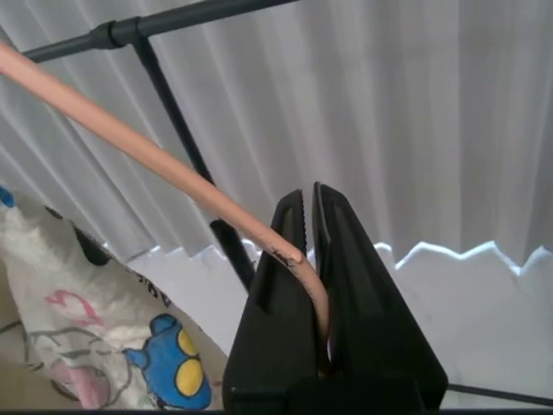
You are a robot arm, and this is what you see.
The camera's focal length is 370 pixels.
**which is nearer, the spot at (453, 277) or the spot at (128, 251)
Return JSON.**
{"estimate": "spot at (453, 277)"}

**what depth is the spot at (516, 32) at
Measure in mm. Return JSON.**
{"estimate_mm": 871}

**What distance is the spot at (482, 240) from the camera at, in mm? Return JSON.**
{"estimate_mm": 1338}

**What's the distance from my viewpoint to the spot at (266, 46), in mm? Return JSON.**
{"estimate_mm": 1067}

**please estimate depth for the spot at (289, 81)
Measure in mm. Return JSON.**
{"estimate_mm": 1124}

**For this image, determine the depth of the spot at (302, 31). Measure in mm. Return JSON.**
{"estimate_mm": 1010}

